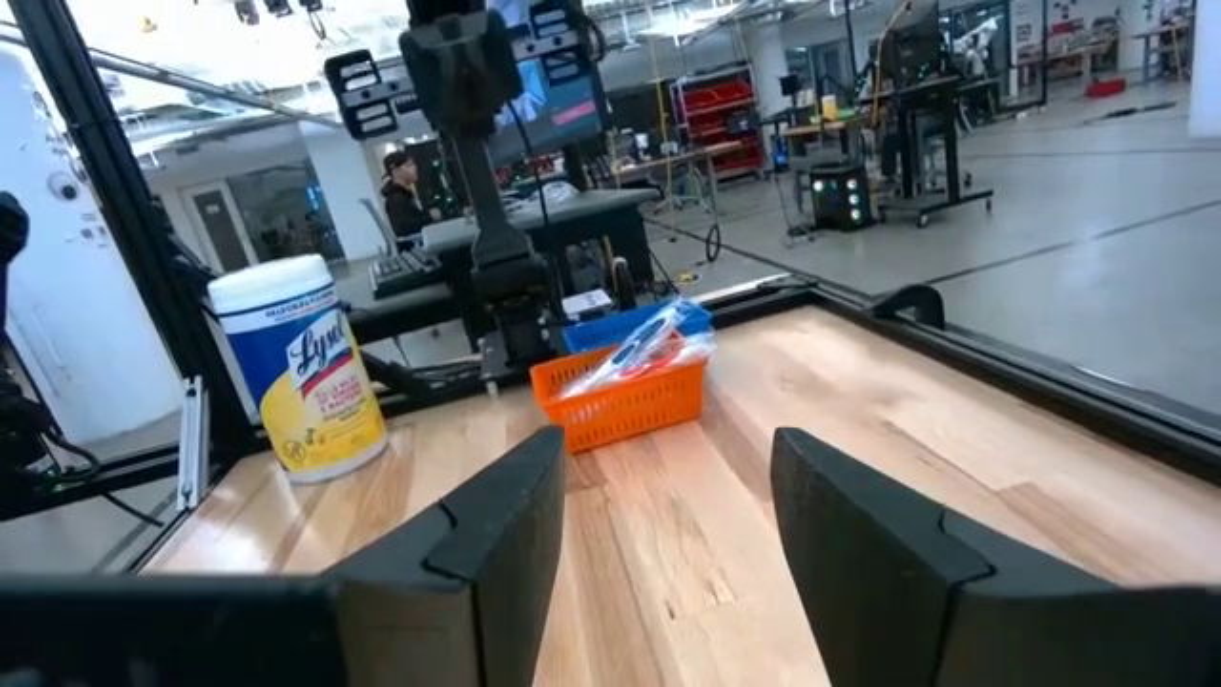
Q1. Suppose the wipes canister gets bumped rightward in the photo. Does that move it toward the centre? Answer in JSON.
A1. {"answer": "yes"}

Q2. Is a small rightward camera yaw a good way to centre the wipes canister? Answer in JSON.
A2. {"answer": "no"}

